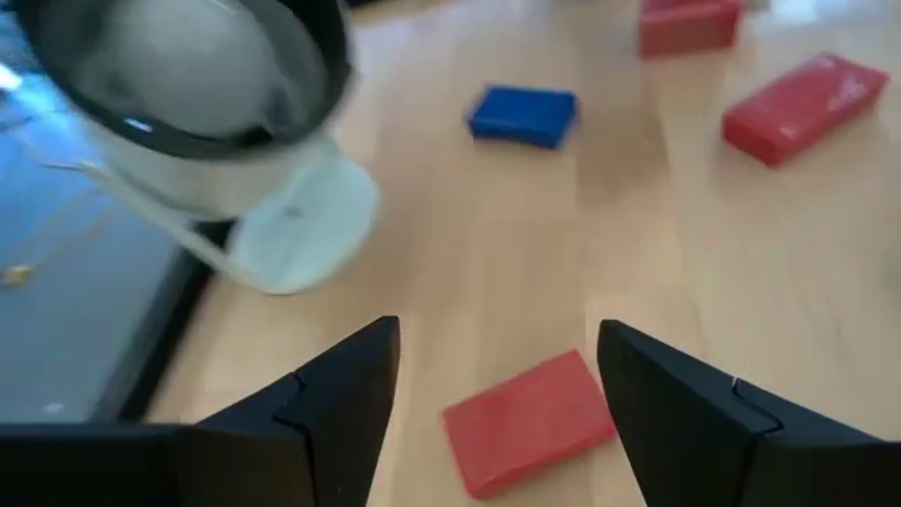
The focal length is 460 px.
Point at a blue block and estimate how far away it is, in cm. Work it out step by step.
Location: (525, 114)
Endpoints: (470, 112), (572, 121)
Span in pixels = √((572 - 470)² + (121 - 112)²) = 102 px
Real span ≈ 6.5 cm
Distance from the camera = focal length × real span / span in pixels = 460 × 6.5 / 102 = 29.3 cm
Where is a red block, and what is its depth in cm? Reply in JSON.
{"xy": [530, 421], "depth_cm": 17.3}
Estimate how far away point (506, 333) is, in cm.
21.5
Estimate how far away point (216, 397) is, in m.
0.247
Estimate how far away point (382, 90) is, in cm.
37.3
